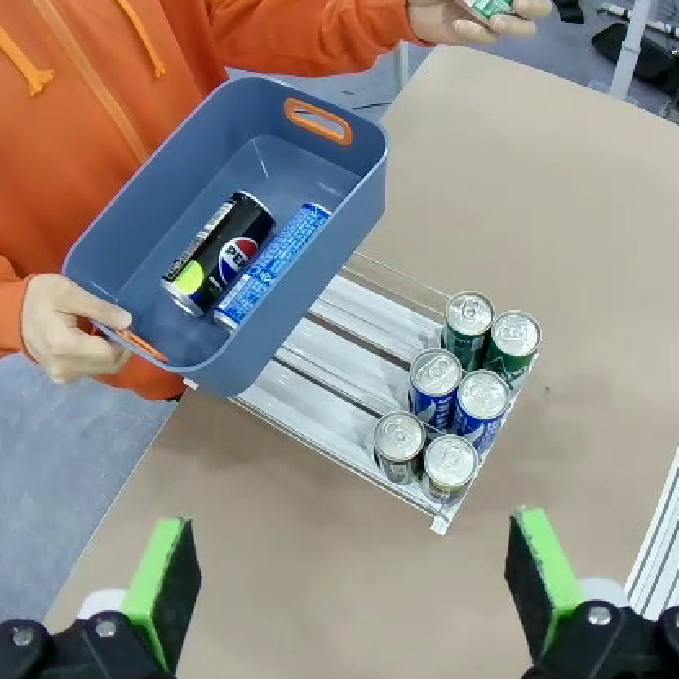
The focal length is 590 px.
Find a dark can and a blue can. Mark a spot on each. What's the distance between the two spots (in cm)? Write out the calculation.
Dark can: pixel (232, 235), depth ≈ 51.3 cm
Blue can: pixel (483, 395), depth ≈ 56.1 cm
Difference across the image ≈ 27.8 cm
Depth difference = 56.1 − 51.3 = 4.8 cm
Straight-line distance = √(difference across the image² + depth difference²) = √(27.8² + 4.8²) = 28.2 cm
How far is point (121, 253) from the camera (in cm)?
54.0
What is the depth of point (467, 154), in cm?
87.1
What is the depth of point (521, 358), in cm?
57.5
